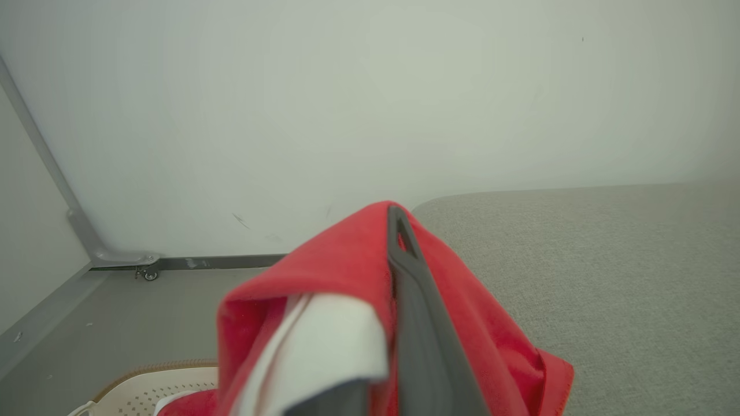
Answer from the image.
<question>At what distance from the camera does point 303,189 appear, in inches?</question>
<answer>About 30.9 in.</answer>
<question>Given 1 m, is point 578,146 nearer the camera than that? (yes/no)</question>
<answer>Yes.</answer>
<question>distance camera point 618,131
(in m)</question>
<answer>About 0.686 m.</answer>
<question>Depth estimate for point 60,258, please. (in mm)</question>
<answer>About 762 mm.</answer>
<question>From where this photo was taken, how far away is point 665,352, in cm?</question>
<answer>About 22.0 cm.</answer>
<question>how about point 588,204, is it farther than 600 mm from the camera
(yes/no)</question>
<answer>No.</answer>
